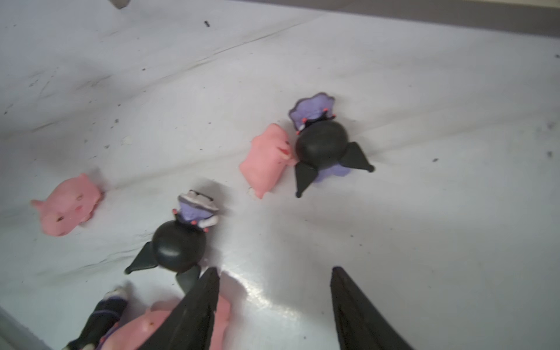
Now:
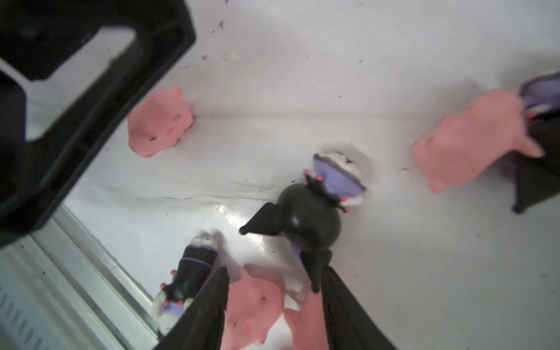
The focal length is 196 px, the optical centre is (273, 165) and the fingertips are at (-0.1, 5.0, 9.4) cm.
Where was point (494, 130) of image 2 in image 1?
[263, 150]
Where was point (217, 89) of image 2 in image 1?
[118, 167]
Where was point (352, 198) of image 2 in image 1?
[205, 220]
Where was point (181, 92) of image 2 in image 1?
[87, 176]
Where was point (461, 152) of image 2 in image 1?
[250, 169]
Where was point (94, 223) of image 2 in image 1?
[22, 313]
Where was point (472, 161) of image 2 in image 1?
[259, 173]
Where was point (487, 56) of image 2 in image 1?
[280, 101]
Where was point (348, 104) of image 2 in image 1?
[207, 153]
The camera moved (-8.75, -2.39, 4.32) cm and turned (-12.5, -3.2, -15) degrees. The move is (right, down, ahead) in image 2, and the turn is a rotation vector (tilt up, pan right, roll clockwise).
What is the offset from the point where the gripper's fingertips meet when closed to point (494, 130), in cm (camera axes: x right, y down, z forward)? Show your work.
Same point in image 1: (263, 150)
Lens distortion: small
Without the rotation = (263, 150) rotated by (12.5, 3.2, 15) degrees = (284, 105)
Disparity in x = 284 - 494 = -210 px
Pixels from centre = 284 - 273 = 11 px
Depth = (focal length · move right - pixels from centre · move ahead) / disparity = (196 · (-8.75) - 11 · 4.32) / (-210) = (-1715 - 47.52) / (-210) = -1762.52 / (-210) = 8.4 cm
Right of the camera = (x - centre x) · depth / focal length = (494 - 273) · 8.4 / 196 = 9.5 cm
Down from the camera = (y - centre y) · depth / focal length = (130 - 165) · 8.4 / 196 = -1.5 cm
From the fingertips = (right, down, depth) - fingertips = (9.5, -1.5, 8.4) - (-0.1, 5.0, 9.4) = (9.6, -6.5, -1.0) cm
Would the fingertips close on that exact spot? no
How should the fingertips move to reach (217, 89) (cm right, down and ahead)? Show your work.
Same point in image 1: (118, 167)
Lens distortion: small
Without the rotation = (118, 167) rotated by (12.5, 3.2, 15) degrees = (139, 86)
Disparity in x = 139 - 217 = -78 px
Pixels from centre = 139 - 273 = -134 px
Depth = (focal length · move right - pixels from centre · move ahead) / disparity = (196 · (-8.75) - (-134) · 4.32) / (-78) = (-1715 - (-578.88)) / (-78) = -1136.12 / (-78) = 14.6 cm
Right of the camera ≈ -4.1 cm
Down from the camera ≈ -5.3 cm
From the fingertips = (right, down, depth) - fingertips = (-4.1, -5.3, 14.6) - (-0.1, 5.0, 9.4) = (-4.0, -10.3, 5.2) cm
Would the fingertips close on that exact spot? no
